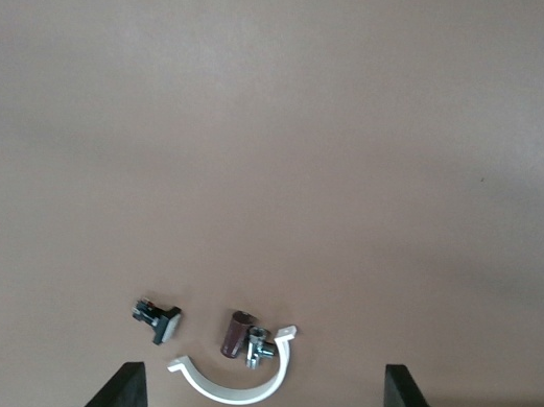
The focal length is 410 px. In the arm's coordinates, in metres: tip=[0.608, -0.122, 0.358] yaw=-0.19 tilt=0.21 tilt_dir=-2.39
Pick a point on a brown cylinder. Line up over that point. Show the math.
Brown cylinder: pixel (241, 320)
Going straight down, the gripper lands at: (317, 209)
Gap right in the picture ~ -0.103 m
Gap up in the picture ~ -0.152 m
Picture right, in the arm's axes = (cos(yaw), sin(yaw)) = (cos(-0.19), sin(-0.19)) = (0.982, -0.189)
Picture up, in the arm's axes = (-sin(yaw), cos(yaw)) = (0.189, 0.982)
Move = gap right * picture right + gap up * picture up = -0.103 * (0.982, -0.189) + (-0.152) * (0.189, 0.982) = (-0.130, -0.130) m
New position = tip + move = (0.608, -0.122) + (-0.130, -0.130) = (0.478, -0.252) m
Length of the move = sqrt((-0.130)**2 + (-0.130)**2) = 0.184 m
Already lined up (within 0.02 m)? 0.184 >= 0.02, so no
